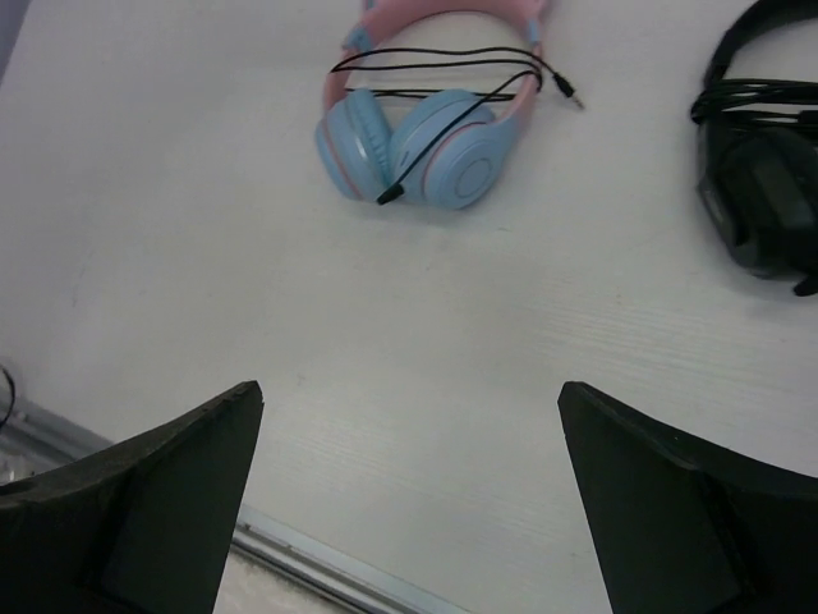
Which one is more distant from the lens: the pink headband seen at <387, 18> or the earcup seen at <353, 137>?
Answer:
The pink headband.
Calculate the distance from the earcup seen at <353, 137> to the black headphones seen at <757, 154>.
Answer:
About 9.8in.
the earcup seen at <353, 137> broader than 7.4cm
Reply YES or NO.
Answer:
NO.
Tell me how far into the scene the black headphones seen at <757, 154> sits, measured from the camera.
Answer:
About 10.8in.
